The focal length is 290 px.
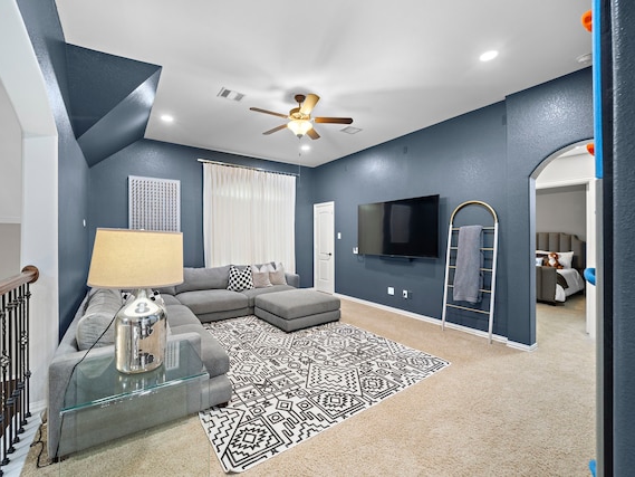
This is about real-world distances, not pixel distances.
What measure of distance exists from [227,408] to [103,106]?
2881mm

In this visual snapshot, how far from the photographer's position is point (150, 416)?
1.37 m

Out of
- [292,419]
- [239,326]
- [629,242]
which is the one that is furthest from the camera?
[239,326]

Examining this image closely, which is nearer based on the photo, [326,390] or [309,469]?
[309,469]

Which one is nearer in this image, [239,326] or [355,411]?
[355,411]

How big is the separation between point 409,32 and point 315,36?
2.49ft

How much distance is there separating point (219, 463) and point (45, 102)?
244cm

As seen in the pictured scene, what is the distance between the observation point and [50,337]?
198cm

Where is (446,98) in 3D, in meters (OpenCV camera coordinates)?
(1.54, -1.67, 3.52)

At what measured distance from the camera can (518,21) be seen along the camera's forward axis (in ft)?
7.53

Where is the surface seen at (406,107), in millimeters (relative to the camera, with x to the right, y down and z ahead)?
(1129, -1669, 3741)

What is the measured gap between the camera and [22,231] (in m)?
1.88

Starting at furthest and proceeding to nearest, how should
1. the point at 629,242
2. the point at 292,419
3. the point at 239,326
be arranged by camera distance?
the point at 239,326 > the point at 292,419 > the point at 629,242

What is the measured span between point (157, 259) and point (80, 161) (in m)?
2.76

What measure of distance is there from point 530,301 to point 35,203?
15.1ft

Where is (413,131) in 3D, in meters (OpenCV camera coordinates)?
(1.49, -1.68, 4.59)

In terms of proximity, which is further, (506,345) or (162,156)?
(162,156)

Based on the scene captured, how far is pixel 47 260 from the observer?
6.41ft

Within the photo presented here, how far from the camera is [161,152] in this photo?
190 inches

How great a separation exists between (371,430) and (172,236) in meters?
1.75

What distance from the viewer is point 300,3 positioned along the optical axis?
2.05 meters

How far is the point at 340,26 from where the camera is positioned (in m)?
2.28

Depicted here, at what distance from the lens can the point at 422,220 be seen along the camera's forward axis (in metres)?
4.39
